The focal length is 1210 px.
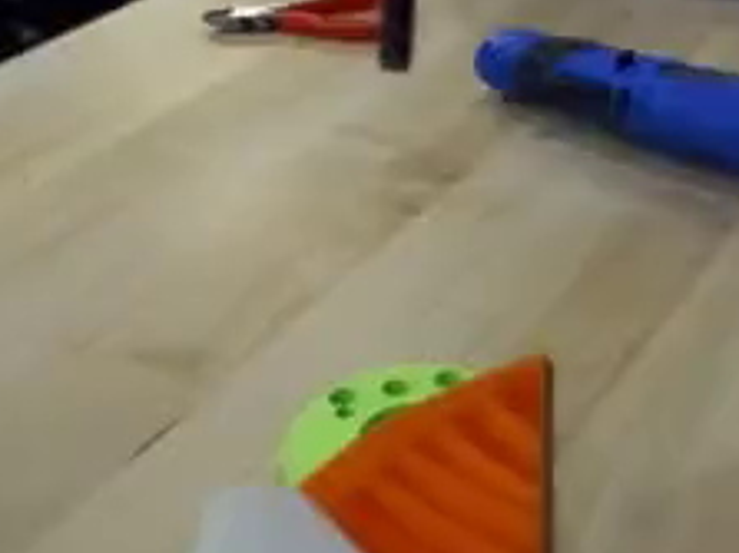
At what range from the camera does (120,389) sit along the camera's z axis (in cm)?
48.3

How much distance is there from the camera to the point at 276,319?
51.4 centimetres

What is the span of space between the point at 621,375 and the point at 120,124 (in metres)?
0.347

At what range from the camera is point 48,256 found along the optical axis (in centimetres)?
57.4

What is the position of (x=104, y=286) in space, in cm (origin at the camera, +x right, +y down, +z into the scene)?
(-11.4, 0.5, 54.8)

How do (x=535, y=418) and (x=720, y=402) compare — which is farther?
(x=720, y=402)

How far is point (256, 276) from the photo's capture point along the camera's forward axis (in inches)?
21.48

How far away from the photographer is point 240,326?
0.514m

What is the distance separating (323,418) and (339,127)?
10.87 inches

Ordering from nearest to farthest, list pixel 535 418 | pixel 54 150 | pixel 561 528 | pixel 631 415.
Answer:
pixel 535 418
pixel 561 528
pixel 631 415
pixel 54 150

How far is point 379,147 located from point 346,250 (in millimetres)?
104

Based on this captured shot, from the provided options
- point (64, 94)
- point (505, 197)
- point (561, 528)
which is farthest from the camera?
point (64, 94)

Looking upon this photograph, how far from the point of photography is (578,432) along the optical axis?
0.437m

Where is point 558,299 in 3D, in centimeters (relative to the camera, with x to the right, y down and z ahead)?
(8.1, 1.0, 51.1)

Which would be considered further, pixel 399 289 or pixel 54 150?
pixel 54 150

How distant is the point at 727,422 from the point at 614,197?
0.174 meters

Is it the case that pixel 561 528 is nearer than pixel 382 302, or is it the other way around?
pixel 561 528

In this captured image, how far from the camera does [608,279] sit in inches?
20.49

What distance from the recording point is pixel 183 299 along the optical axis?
535mm

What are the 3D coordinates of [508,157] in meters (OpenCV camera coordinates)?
(0.073, -0.061, 0.623)

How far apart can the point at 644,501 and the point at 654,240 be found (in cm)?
17.3

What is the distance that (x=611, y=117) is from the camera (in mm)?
621

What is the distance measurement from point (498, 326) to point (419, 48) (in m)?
0.305
